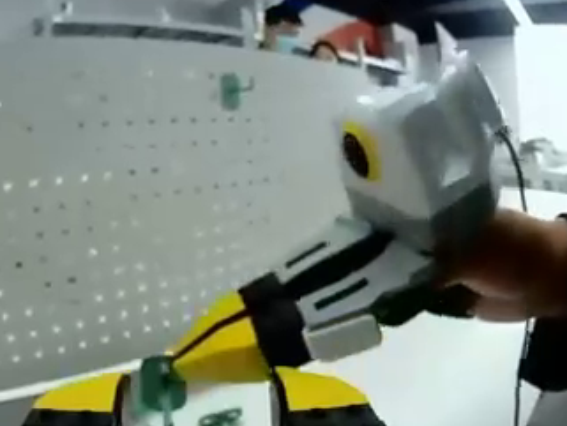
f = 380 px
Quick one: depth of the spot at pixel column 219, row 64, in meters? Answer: Approx. 0.411 m.
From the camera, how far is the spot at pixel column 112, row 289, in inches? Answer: Approx. 14.2 in.
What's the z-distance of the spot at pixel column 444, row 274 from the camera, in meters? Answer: Approx. 0.154 m.
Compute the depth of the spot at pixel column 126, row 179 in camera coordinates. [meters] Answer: Approx. 0.355 m.
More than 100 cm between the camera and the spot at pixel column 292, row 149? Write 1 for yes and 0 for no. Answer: 0
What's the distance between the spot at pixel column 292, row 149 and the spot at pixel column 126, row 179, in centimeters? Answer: Approx. 23.5 cm.
